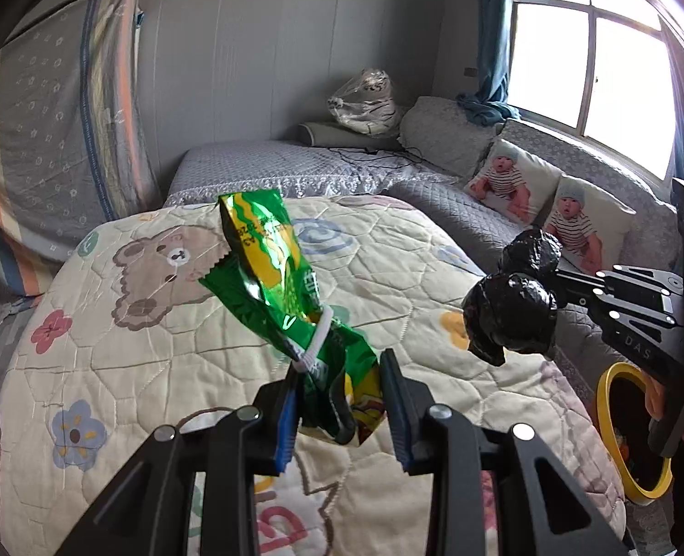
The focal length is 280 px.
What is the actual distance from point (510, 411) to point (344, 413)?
0.20m

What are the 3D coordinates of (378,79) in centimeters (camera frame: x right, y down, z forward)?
(23.6, -130.7, 150.3)

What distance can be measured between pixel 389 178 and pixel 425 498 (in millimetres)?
1255

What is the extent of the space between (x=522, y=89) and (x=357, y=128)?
50.68 inches

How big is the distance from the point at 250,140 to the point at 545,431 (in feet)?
6.62

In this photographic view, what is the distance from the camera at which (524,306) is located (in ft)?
0.46

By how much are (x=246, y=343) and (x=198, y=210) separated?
1.126 ft

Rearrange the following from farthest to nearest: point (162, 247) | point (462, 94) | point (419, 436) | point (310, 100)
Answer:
point (310, 100), point (462, 94), point (162, 247), point (419, 436)

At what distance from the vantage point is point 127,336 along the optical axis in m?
0.24

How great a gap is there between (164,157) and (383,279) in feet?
6.11

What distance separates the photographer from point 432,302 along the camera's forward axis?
0.32 meters

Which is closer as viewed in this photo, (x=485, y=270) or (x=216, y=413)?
(x=216, y=413)

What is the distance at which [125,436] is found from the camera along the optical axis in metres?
0.16

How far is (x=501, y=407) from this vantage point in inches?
8.34

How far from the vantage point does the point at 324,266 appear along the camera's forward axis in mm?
372

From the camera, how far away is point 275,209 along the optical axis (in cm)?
10.8

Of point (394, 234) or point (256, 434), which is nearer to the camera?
point (256, 434)

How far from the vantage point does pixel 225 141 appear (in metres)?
1.64

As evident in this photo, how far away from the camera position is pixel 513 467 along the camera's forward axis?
4.9cm

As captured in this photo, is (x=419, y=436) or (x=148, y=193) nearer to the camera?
(x=419, y=436)

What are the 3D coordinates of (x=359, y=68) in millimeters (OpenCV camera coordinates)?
(126, -1572, 1672)

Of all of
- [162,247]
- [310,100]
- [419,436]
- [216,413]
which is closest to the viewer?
[419,436]

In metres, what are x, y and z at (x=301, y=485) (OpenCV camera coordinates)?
(-0.029, 0.147, 0.160)
